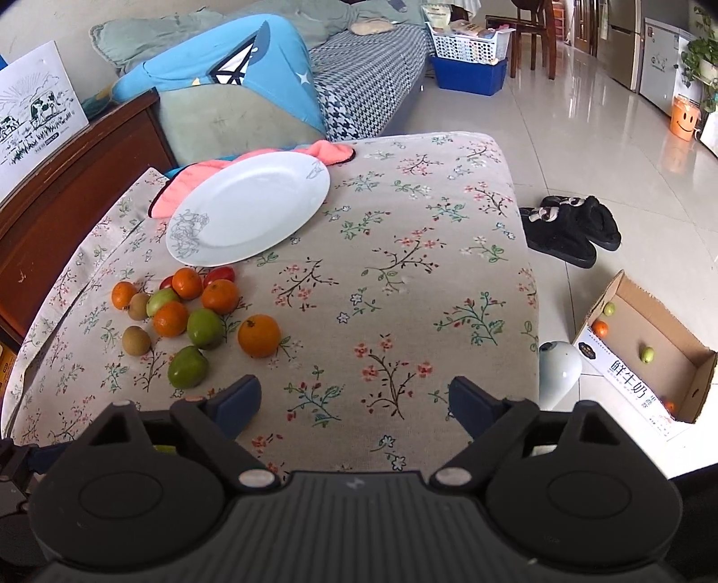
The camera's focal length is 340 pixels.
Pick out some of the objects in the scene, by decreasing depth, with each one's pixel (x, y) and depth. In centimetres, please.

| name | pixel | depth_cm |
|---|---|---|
| blue plastic bin | [486, 80] | 133.7 |
| white plastic basket | [492, 50] | 116.4 |
| black shoe | [554, 231] | 63.8 |
| black shoe | [594, 219] | 63.1 |
| pink cloth | [175, 191] | 40.6 |
| white oval plate | [251, 205] | 36.5 |
| orange fruit | [122, 293] | 29.2 |
| red tomato | [227, 272] | 28.4 |
| orange fruit | [186, 282] | 27.8 |
| green fruit | [158, 299] | 26.9 |
| orange fruit | [221, 296] | 25.6 |
| orange fruit | [171, 319] | 25.1 |
| green fruit | [205, 328] | 23.7 |
| orange fruit | [259, 336] | 22.5 |
| green fruit | [189, 367] | 21.8 |

